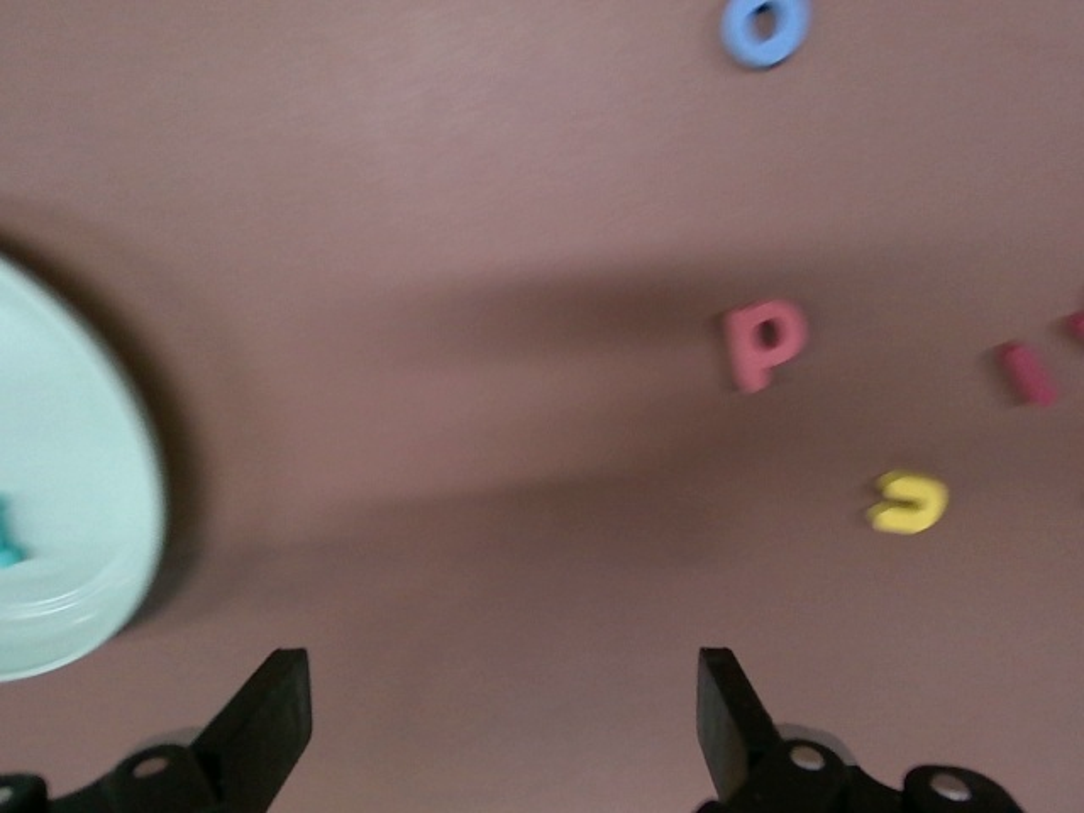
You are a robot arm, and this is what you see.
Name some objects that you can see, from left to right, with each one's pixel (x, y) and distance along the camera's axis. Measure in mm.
- light green plate: [83, 517]; 274 mm
- pink letter P: [763, 336]; 250 mm

